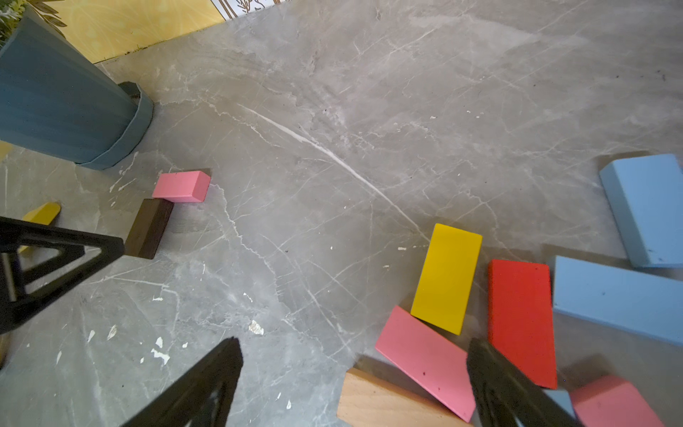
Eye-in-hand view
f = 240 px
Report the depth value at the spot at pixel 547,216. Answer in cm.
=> around 16.4 centimeters
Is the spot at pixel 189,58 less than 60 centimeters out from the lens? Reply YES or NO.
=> YES
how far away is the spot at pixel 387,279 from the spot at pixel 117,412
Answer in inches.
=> around 10.2 inches
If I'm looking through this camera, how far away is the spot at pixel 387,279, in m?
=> around 0.181 meters
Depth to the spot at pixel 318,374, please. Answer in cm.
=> around 17.3 centimeters
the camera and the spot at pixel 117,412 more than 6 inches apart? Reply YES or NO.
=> YES
